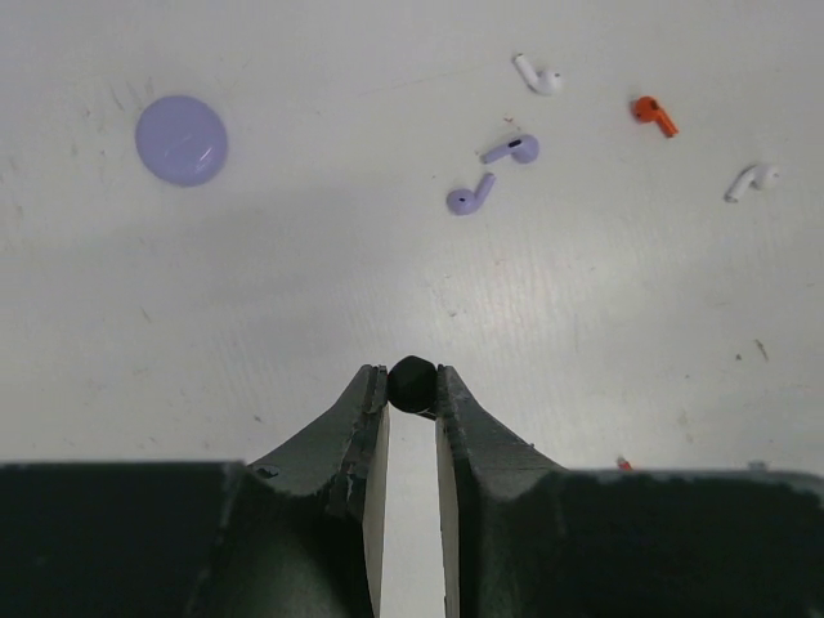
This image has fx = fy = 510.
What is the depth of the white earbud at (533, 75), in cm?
30.6
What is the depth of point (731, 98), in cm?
30.7
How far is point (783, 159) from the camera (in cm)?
31.1
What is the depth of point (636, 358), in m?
0.316
